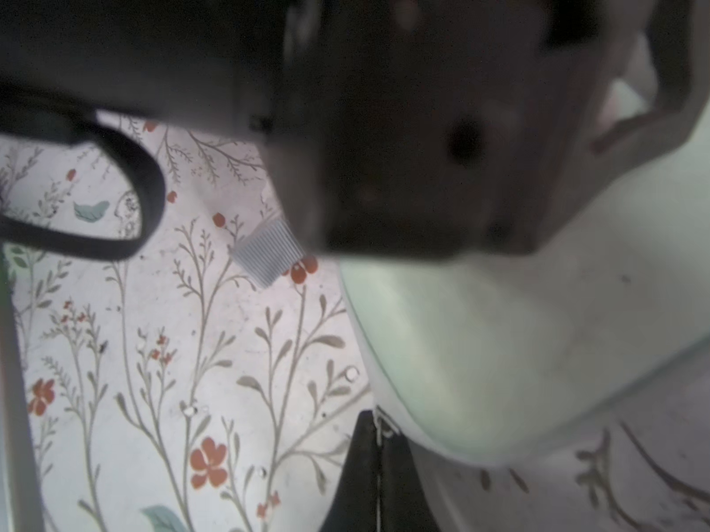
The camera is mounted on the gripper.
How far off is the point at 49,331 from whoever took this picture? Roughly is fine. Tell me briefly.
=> Estimated at 159 mm.
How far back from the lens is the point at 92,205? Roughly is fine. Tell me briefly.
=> 184 mm.
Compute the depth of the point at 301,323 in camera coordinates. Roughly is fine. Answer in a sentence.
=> I'd say 123 mm.
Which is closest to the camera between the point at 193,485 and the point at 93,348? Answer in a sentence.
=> That's the point at 193,485.
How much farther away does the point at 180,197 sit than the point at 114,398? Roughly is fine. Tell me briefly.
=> 31 mm behind.
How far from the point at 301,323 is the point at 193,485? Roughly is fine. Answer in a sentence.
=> I'd say 65 mm.
